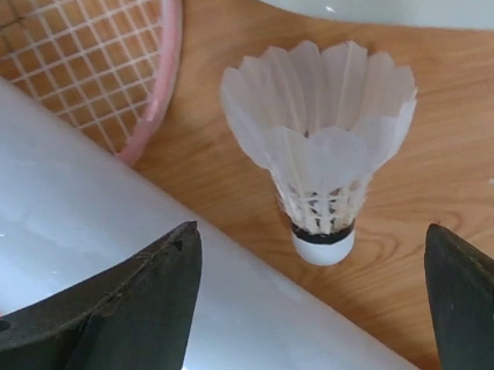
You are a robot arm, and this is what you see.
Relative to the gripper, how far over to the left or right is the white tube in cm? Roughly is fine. 9 cm left
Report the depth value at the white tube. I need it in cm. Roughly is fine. 15 cm
